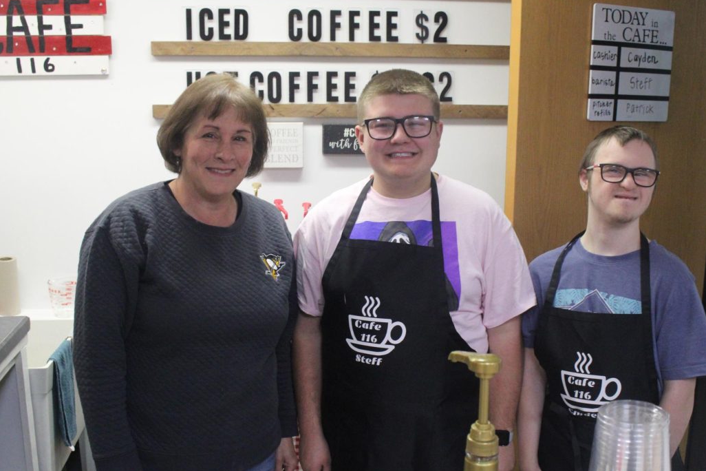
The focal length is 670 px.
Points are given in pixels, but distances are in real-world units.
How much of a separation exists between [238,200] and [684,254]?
1.49 m

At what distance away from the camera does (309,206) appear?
9.39 feet

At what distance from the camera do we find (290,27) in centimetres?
276

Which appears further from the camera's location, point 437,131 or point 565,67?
point 565,67

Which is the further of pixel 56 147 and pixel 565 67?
pixel 56 147

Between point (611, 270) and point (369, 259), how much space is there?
1.76 ft

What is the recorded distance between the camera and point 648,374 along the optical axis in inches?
56.2

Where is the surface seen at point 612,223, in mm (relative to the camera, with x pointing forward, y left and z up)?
(1455, -569, 26)

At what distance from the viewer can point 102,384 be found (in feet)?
4.19

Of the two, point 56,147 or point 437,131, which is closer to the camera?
point 437,131

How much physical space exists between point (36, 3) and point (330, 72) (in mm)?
1172

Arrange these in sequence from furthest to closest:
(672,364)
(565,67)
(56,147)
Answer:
(56,147), (565,67), (672,364)

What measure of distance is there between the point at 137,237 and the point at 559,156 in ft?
4.15

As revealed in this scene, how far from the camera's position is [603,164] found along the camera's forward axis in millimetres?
1467

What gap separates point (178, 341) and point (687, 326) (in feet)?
3.46

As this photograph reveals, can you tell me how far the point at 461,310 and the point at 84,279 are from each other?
2.57 feet

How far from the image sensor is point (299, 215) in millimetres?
2893

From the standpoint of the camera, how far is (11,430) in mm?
1956

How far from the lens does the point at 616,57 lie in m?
1.96

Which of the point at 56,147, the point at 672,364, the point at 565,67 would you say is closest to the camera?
the point at 672,364

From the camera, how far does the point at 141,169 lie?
2.81 metres

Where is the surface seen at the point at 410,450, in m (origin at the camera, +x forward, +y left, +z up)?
(1.48, -0.13, -0.48)

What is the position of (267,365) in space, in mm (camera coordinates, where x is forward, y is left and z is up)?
(1429, 183, -277)
